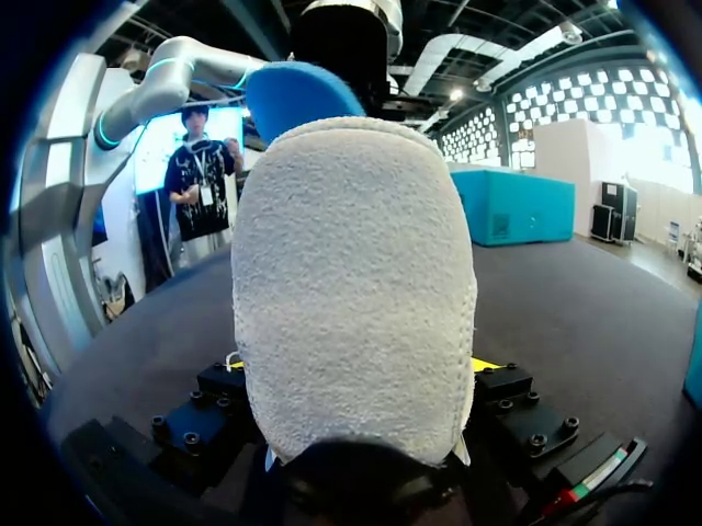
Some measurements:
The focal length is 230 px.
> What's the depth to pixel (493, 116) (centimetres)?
about 448.9 centimetres
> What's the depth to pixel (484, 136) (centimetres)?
about 502.6 centimetres
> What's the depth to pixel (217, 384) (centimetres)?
about 6.5 centimetres
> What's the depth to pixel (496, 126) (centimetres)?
about 453.8 centimetres
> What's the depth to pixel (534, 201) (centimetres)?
about 35.9 centimetres
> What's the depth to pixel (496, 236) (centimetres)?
about 37.8 centimetres
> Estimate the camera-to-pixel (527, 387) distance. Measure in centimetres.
about 6.2 centimetres
